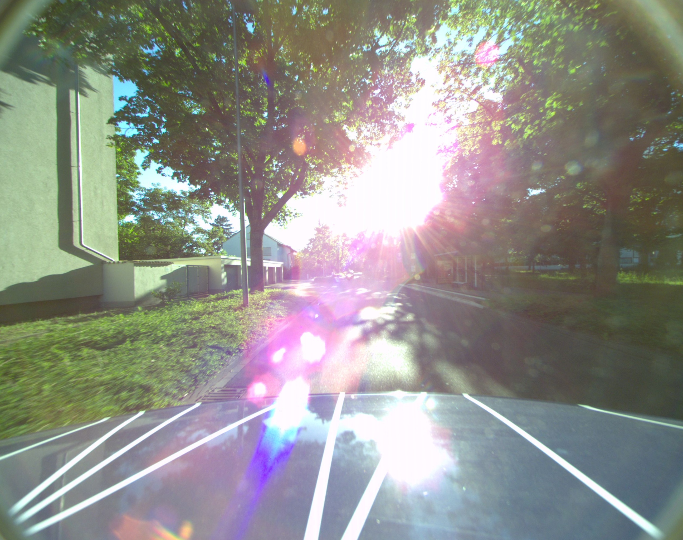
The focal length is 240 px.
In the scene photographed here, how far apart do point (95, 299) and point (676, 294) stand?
25.3 m

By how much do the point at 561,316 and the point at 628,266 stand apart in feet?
189

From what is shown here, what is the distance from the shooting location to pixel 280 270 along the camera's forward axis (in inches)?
1171

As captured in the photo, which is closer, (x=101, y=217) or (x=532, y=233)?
(x=101, y=217)

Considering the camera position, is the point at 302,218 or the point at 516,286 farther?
the point at 516,286

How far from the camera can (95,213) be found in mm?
9862

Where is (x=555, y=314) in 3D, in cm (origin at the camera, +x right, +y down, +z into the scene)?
(569, 113, 641)

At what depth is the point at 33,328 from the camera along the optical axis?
23.6 feet

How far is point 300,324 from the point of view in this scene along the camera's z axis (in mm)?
7695

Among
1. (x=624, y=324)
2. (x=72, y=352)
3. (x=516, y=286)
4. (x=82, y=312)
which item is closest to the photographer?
(x=72, y=352)

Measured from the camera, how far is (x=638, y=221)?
12.0 m

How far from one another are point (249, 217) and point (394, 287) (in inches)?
754

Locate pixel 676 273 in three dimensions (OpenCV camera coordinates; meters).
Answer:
(34.24, 0.05, 24.58)

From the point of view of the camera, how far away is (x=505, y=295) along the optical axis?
13.6 metres

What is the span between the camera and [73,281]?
902 cm

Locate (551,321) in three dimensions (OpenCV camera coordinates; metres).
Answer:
(5.58, 1.30, 6.41)

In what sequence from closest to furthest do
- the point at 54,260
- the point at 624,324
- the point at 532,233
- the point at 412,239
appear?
the point at 624,324 < the point at 54,260 < the point at 532,233 < the point at 412,239

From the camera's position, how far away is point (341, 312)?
9.45 m

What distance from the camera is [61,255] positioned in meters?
8.66

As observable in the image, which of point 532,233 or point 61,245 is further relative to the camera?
point 532,233

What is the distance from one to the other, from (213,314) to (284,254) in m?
40.5

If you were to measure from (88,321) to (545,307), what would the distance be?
47.9ft

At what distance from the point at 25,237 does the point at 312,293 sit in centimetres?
1316
